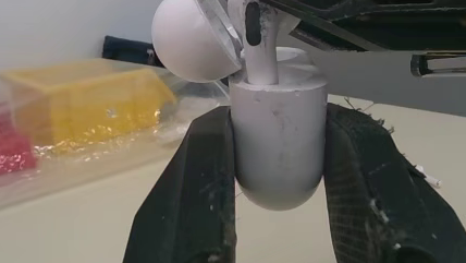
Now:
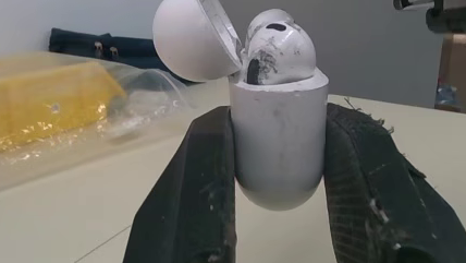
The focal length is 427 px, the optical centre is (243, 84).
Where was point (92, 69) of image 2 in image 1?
[145, 75]
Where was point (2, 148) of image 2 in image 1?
[66, 150]
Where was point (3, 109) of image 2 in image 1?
[66, 113]
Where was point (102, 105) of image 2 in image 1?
[157, 110]
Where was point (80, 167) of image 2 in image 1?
[137, 169]
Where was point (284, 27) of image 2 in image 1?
moved
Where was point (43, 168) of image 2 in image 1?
[103, 169]
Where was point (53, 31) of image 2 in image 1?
[107, 38]
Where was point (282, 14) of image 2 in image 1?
moved
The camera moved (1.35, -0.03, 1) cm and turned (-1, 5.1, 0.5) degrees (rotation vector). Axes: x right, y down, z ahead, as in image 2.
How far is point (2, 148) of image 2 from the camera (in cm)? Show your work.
In image 1: (66, 150)
Lens distortion: small
Corrected for the turn = (66, 150) rotated by (1, -5.1, -0.5) degrees = (21, 147)
Parallax in x = 21 - 2 = 19 px
Pixels from centre = 21 - 243 = -222 px
Depth = (focal length × move right - pixels from centre × move ahead) / parallax = (427 × 1.35 - (-222) × 1) / 19 = (576.45 - (-222)) / 19 = 798.45 / 19 = 42.0 cm
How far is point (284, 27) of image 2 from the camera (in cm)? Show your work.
In image 1: it moved, so can't triangulate
Depth by eye ≈ 8.5 cm
